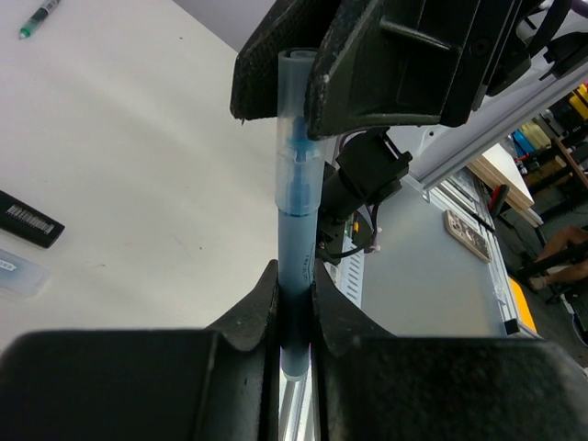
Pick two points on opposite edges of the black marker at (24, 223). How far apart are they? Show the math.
Actual span ≈ 2.3 cm
Opposite edges: (18, 235), (32, 209)
Apparent span = √((32 − 18)² + (235 − 209)²) = 30 px
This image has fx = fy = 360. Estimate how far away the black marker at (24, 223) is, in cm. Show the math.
Depth = focal length × actual span / apparent span = 360 × 2.3 / 30 = 27.6 cm
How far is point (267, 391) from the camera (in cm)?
7.7
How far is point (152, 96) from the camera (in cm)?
46.0
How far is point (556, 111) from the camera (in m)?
4.852
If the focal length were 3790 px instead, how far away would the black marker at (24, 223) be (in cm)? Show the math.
Depth = focal length × actual span / apparent span = 3790 × 2.3 / 30 = 290.6 cm
